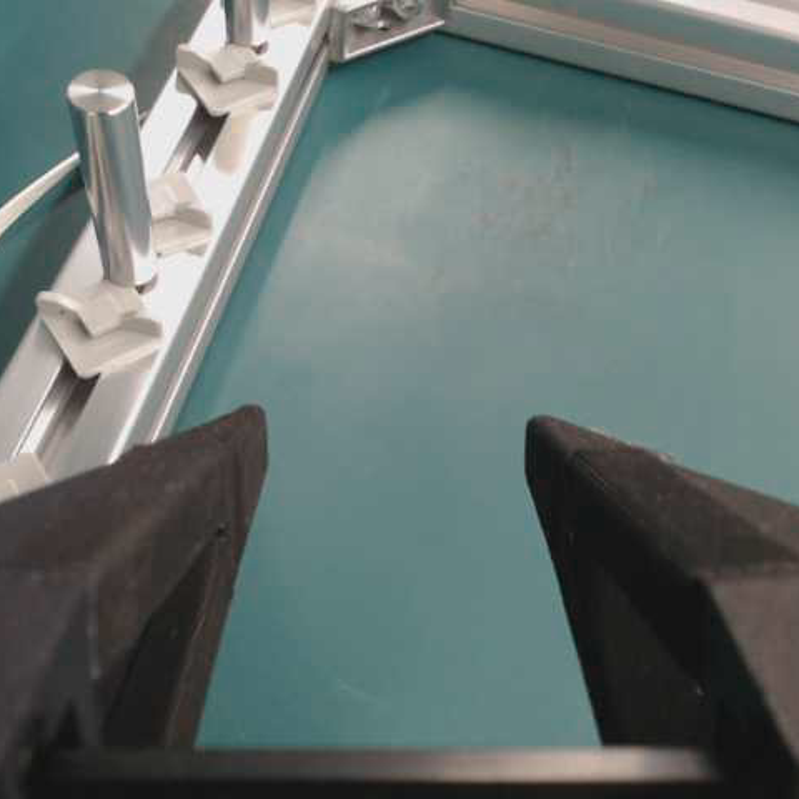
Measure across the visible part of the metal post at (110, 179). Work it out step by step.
Actual size: about 1.1 cm
Edge pixels: (85, 184), (144, 173)
Size in the image = sqrt((144 - 85)^2 + (184 - 173)^2) = 60 px
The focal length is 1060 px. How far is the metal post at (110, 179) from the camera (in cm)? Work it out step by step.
Distance from the camera = focal length * actual size / size in the image = 1060 * 1.1 / 60 = 19.4 cm
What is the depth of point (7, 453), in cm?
20.4
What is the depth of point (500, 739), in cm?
21.7
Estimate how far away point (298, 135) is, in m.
0.298
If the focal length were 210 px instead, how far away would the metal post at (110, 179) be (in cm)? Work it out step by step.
Distance from the camera = focal length * actual size / size in the image = 210 * 1.1 / 60 = 3.9 cm
